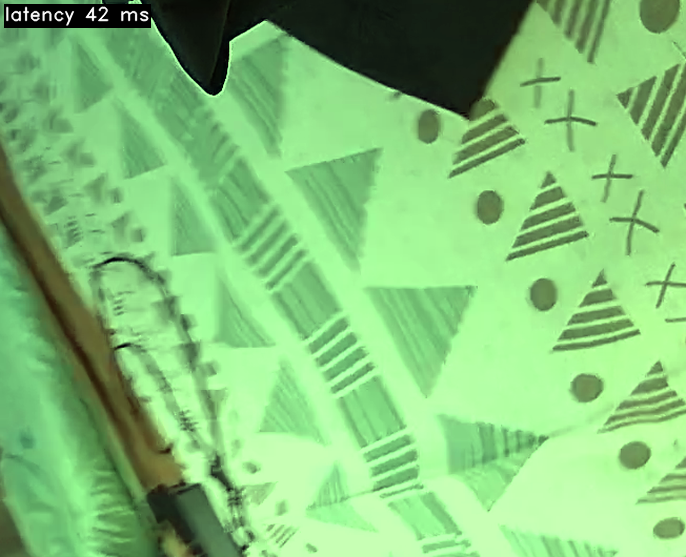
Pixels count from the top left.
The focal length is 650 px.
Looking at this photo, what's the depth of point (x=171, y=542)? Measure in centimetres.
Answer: 71.3 centimetres
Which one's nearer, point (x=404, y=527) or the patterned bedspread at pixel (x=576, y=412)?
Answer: The patterned bedspread at pixel (x=576, y=412)
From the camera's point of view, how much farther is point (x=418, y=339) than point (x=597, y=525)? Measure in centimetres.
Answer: 5.3 centimetres
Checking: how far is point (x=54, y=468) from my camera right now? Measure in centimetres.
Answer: 92.0 centimetres
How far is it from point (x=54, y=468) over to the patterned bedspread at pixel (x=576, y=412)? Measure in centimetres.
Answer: 87.6 centimetres
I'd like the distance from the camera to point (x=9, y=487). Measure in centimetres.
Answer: 108.6 centimetres
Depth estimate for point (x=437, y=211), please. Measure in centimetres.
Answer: 30.4 centimetres
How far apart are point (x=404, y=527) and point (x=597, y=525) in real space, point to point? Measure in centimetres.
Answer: 14.6 centimetres
